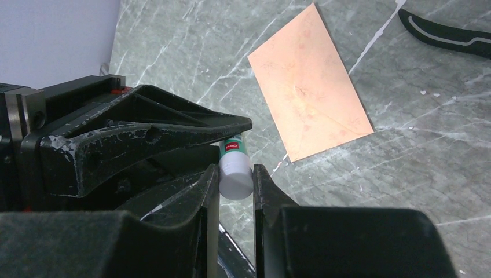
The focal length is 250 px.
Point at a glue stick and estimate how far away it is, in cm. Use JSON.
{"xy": [235, 172], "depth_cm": 12.8}
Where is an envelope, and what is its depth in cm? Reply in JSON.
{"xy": [312, 101], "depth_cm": 30.5}
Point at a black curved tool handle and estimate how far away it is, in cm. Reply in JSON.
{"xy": [469, 41], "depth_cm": 20.4}
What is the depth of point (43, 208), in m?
0.089
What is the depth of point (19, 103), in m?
0.083
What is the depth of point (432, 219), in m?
0.252
